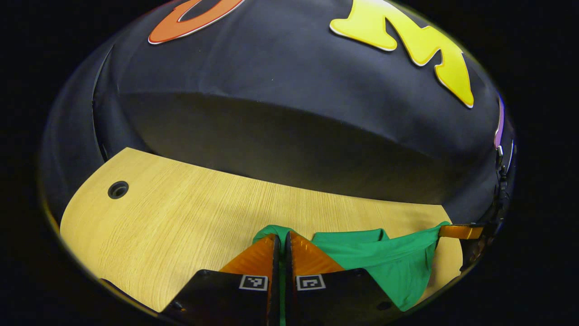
The image puts the spot at pixel column 180, row 123 at a depth of 190 mm.
Measured from the camera, the spot at pixel column 209, row 170 is 257 mm away.
The Euclidean distance from the spot at pixel column 187, row 162 to the spot at pixel column 284, row 126 measures 223 mm.
Measured from the camera, the spot at pixel column 340, row 222 is 229 mm away.
distance from the spot at pixel column 273, row 136 to the spot at pixel column 399, row 118 is roughly 200 mm
